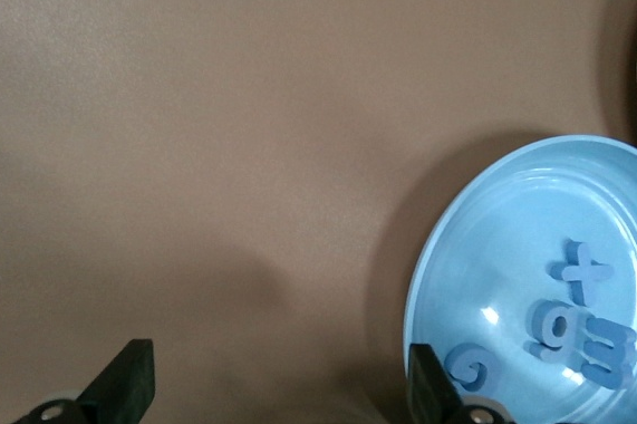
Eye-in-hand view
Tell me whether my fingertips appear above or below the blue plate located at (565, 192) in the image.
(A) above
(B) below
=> (B)
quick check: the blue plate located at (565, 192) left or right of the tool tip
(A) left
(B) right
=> (B)
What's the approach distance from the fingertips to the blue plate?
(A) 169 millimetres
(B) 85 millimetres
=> (B)
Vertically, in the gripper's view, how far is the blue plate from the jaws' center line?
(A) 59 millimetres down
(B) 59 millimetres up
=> (B)
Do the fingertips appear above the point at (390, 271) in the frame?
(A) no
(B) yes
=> (A)
